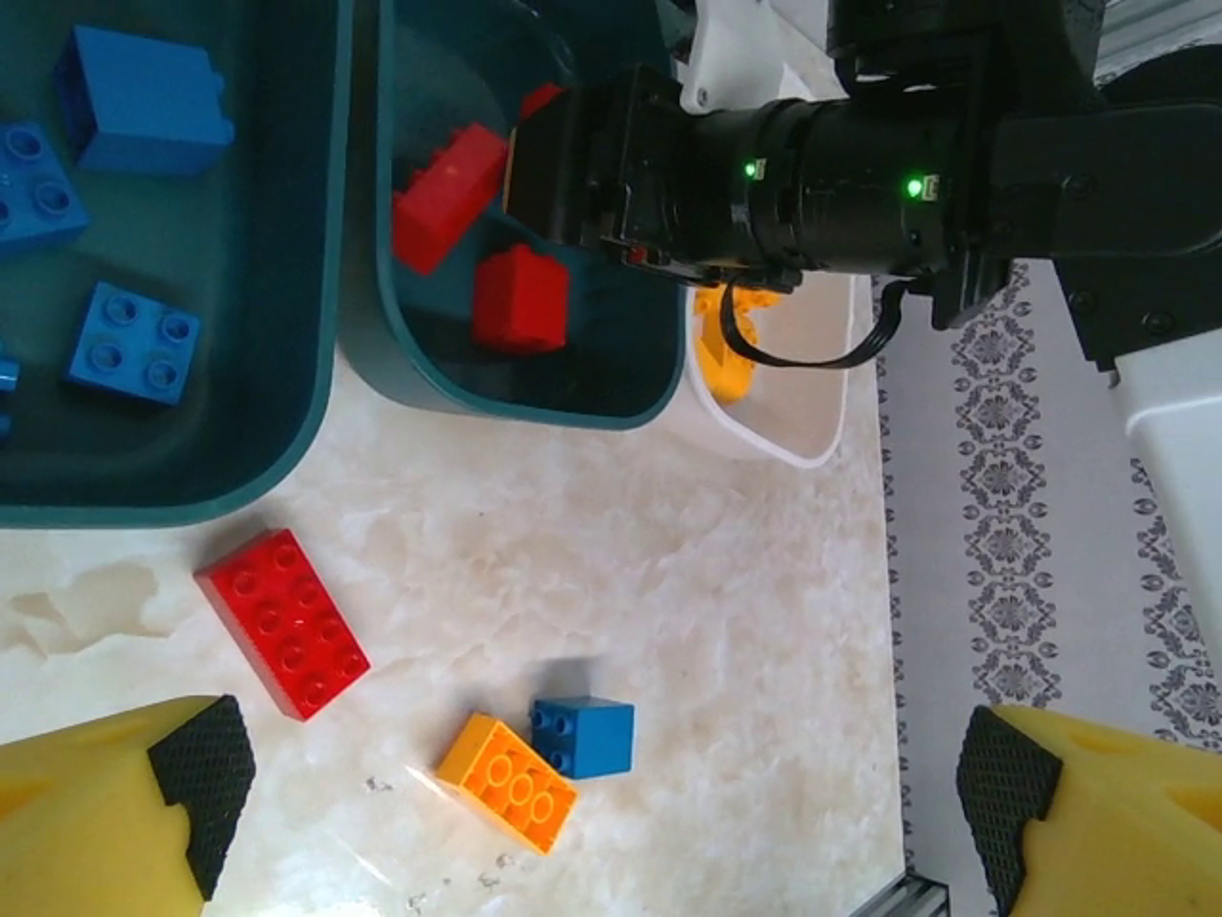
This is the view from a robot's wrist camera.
Question: Which half of the photo, left or right, would you crop off to keep the blue lego at (138,96)?
Answer: right

Question: Does the orange lego at (489,768) sit sideways between the blue lego at (138,96) and the image's left edge?
Answer: no

Question: Suppose the wrist-camera picture is spun 180 degrees. Of the orange lego at (489,768) or the blue lego at (138,96), which ends up closer to the image's top?
Answer: the orange lego

